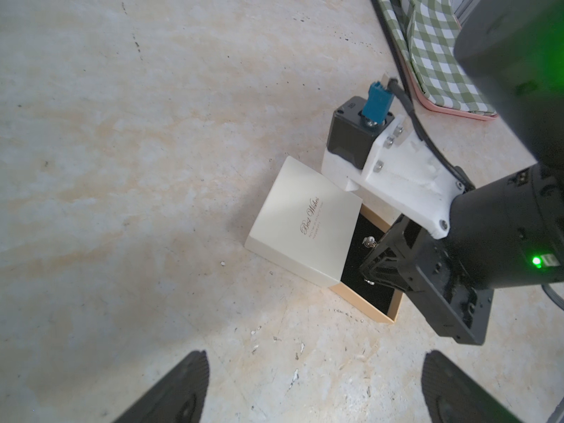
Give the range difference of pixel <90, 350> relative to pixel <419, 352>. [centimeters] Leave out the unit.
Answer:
-5.9
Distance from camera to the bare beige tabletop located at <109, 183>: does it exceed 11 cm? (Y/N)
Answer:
Y.
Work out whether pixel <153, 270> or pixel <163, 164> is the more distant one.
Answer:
pixel <163, 164>
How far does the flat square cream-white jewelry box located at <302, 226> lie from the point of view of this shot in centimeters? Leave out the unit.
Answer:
21.4
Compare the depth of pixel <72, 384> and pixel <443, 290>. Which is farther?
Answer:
pixel <72, 384>
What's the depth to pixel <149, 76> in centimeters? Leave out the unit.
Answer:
27.6
